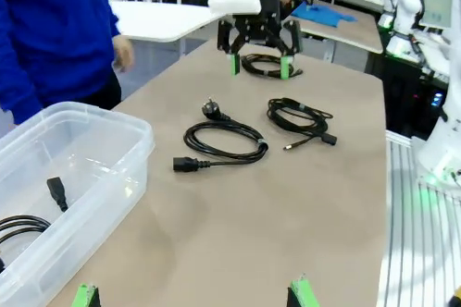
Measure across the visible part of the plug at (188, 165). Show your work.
Real size ≈ 6.4 cm
Opposite edges: (173, 165), (210, 165)
Size in the image = 210 − 173 = 37 px
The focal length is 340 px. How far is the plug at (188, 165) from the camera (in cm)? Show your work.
Distance from the camera = focal length × real size ÷ size in the image = 340 × 6.4 ÷ 37 = 58.8 cm
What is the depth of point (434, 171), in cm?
78.3
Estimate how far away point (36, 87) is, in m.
0.731
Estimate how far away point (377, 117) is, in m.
0.734
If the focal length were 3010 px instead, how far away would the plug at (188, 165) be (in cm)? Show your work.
Distance from the camera = focal length × real size ÷ size in the image = 3010 × 6.4 ÷ 37 = 520.6 cm
